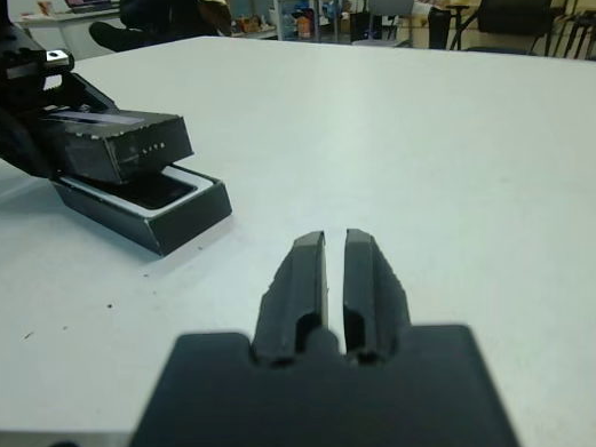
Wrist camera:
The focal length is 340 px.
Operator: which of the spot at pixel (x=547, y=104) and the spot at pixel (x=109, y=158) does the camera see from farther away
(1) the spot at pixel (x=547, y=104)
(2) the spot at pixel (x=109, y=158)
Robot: (1) the spot at pixel (x=547, y=104)
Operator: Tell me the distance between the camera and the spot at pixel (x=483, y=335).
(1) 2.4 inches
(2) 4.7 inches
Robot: (2) 4.7 inches
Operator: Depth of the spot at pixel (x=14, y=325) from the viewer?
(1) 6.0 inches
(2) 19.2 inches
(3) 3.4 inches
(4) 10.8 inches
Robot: (1) 6.0 inches
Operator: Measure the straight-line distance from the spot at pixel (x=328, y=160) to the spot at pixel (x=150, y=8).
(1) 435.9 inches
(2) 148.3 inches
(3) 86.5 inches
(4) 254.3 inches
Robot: (3) 86.5 inches
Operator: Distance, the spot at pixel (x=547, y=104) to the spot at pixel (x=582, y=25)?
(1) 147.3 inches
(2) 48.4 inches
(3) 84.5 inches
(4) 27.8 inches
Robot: (3) 84.5 inches
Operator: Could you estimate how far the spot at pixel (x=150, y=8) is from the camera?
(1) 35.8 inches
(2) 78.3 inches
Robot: (2) 78.3 inches
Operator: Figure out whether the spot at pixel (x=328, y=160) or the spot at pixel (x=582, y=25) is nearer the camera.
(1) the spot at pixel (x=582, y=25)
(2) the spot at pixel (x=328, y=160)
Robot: (2) the spot at pixel (x=328, y=160)
